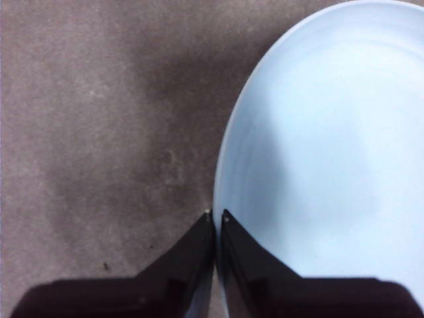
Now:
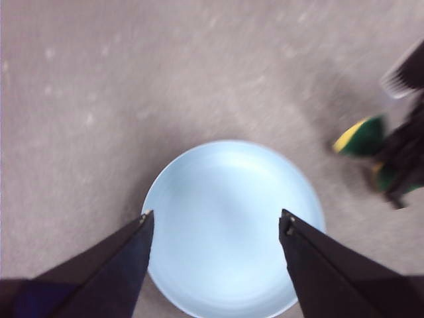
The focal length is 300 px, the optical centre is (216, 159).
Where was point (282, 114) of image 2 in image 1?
out of view
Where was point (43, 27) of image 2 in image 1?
out of view
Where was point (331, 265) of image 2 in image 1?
on the gripper
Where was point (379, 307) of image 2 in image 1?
on the gripper
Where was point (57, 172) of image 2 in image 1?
[49, 76]
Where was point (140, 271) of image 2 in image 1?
on the gripper
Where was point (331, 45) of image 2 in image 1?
out of view
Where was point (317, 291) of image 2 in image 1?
on the gripper
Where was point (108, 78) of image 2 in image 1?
out of view
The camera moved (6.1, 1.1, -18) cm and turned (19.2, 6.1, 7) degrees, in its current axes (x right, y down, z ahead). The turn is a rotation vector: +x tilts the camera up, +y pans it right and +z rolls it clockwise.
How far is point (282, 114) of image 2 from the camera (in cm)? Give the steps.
In image 1: out of view, so can't triangulate
Depth ~ 44.1 cm
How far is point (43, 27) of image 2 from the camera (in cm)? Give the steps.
In image 1: out of view, so can't triangulate
Depth ~ 50.0 cm
